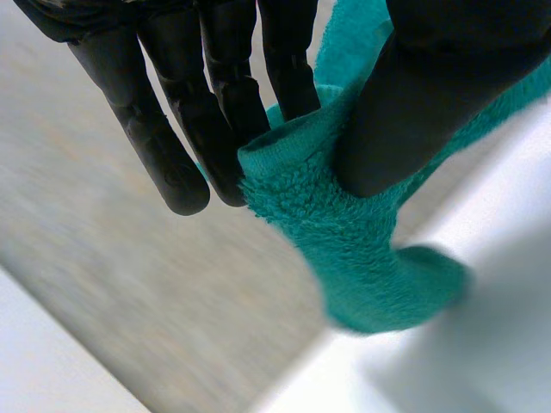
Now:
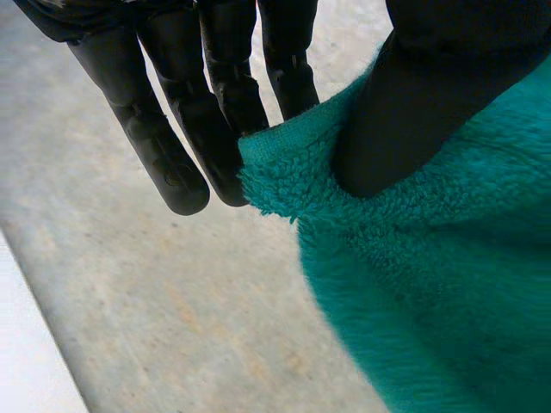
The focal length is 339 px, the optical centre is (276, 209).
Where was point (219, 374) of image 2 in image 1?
[98, 190]
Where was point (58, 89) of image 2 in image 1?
out of view
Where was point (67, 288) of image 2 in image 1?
out of view
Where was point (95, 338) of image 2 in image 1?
out of view
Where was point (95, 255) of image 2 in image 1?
out of view
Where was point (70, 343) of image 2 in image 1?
out of view
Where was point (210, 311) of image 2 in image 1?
[81, 135]
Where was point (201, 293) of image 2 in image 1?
[68, 119]
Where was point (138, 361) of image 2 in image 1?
[11, 188]
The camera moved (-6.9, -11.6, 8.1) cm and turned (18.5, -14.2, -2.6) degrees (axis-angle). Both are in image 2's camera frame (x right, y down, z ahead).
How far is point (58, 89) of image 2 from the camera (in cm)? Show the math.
Match in image 1: out of view, so can't triangulate
Estimated depth ≈ 85.0 cm
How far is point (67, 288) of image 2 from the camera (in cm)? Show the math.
Match in image 1: out of view, so can't triangulate
Estimated depth ≈ 65.4 cm
